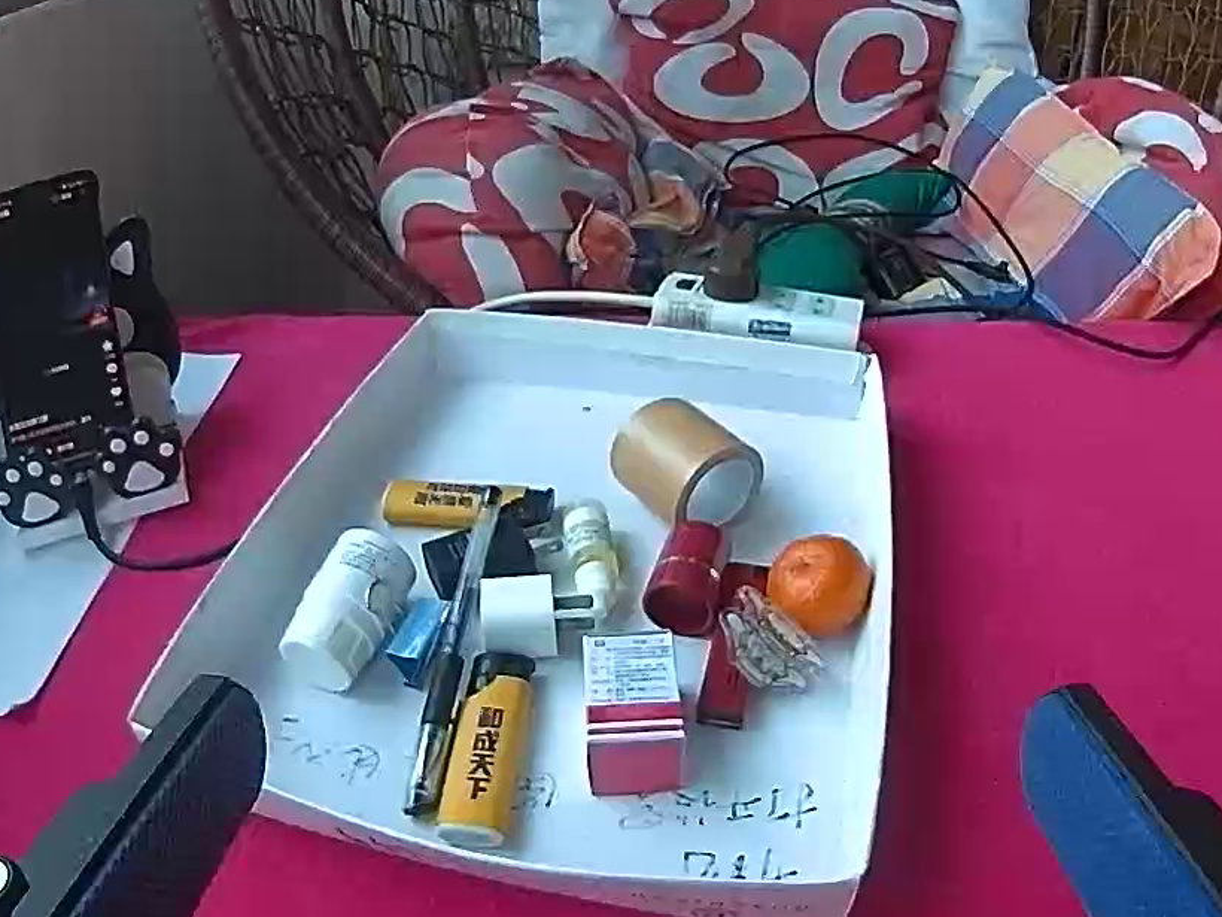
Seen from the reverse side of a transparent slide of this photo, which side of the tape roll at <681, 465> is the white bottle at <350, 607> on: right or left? Right.
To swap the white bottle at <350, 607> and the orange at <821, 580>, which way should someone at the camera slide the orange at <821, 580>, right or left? Left.
